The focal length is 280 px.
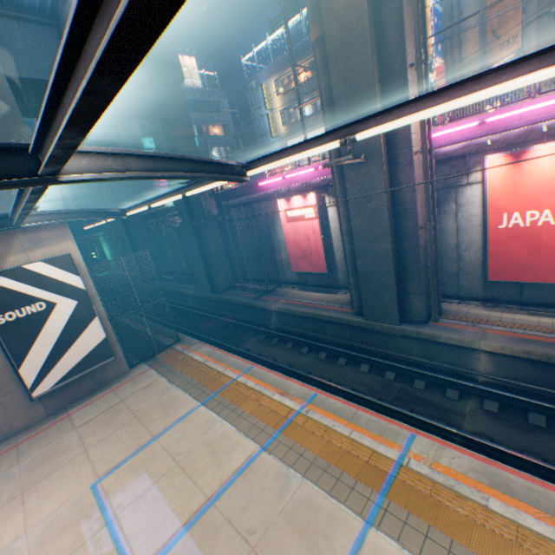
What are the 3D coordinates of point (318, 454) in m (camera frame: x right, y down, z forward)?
(0.97, 4.19, 6.55)

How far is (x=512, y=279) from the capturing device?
9.80m

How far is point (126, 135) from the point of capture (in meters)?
32.0

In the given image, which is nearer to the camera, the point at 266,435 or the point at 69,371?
the point at 266,435

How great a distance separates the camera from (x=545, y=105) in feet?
27.6

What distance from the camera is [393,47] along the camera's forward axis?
844cm

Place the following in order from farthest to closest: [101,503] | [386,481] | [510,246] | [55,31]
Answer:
[55,31], [510,246], [101,503], [386,481]

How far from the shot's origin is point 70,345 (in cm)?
1004

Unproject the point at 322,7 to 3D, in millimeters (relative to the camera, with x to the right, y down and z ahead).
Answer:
(1450, -8769, 9008)

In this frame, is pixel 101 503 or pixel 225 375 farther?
pixel 225 375

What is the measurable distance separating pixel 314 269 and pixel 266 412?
9.18 metres

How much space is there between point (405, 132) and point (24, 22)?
16842 millimetres

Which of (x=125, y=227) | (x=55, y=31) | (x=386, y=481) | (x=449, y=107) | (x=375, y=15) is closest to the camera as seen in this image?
(x=449, y=107)

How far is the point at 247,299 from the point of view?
18094 mm

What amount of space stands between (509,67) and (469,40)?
2731 centimetres

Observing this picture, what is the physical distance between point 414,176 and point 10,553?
14.3 metres

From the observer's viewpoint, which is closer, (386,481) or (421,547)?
(421,547)

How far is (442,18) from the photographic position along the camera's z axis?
838 inches

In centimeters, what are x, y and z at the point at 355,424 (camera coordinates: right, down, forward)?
(200, 379, 716)

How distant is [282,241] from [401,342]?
9450mm

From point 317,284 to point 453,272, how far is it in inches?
288

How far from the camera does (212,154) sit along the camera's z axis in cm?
4066

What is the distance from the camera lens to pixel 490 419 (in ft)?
25.7
